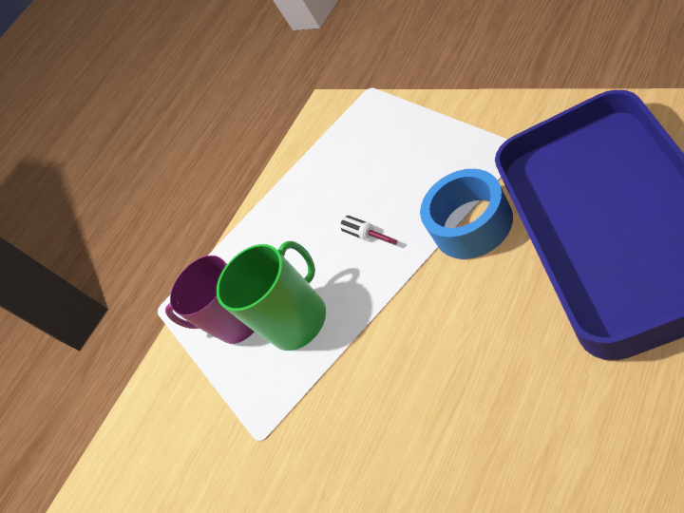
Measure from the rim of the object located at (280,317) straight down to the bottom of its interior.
About 4 inches.
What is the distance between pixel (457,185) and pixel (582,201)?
About 6 inches.
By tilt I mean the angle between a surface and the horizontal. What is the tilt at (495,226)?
About 90 deg.
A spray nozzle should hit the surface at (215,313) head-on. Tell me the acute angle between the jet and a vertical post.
About 88 deg.
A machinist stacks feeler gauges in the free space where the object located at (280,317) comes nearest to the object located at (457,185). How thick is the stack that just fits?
About 6 inches.
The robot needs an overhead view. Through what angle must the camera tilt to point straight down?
About 46 deg.
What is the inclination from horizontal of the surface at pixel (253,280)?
About 89 deg.
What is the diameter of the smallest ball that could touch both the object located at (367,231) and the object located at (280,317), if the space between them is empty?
About 3 inches.
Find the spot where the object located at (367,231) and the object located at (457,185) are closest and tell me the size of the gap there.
About 2 inches.
